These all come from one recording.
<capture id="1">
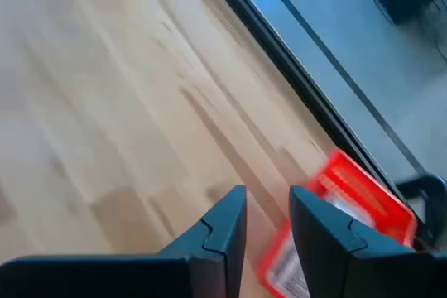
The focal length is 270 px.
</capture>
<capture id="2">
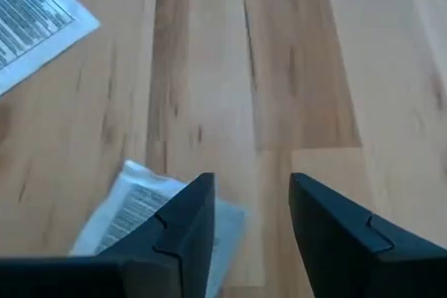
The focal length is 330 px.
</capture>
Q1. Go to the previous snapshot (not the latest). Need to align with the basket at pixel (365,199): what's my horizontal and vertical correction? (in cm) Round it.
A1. 12 right and 10 down

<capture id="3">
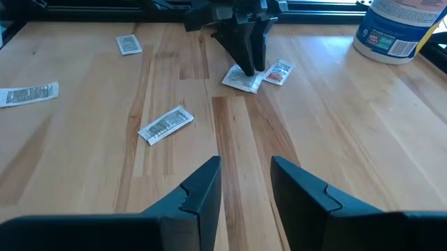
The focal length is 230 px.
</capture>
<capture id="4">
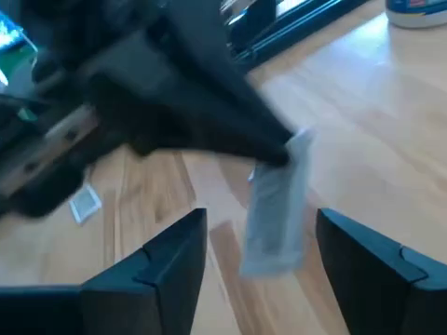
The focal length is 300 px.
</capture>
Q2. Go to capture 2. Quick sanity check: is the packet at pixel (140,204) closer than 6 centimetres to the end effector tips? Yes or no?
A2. yes

